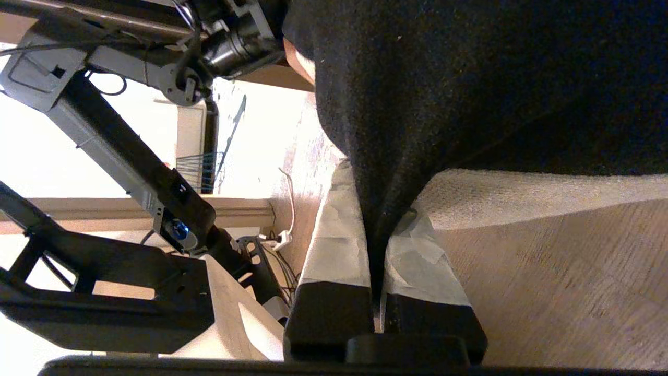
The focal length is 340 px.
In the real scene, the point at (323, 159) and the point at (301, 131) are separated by 0.27 m, point to point.
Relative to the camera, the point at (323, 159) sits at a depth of 1.24 m.
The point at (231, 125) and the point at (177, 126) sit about 0.66 m from each other.
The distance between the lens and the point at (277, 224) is 1.59 m.
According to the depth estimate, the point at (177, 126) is 3.07 m from the camera.
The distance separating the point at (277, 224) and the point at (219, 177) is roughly 1.80 m.
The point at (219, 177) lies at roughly 3.16 m from the camera.
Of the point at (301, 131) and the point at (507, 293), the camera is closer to the point at (507, 293).
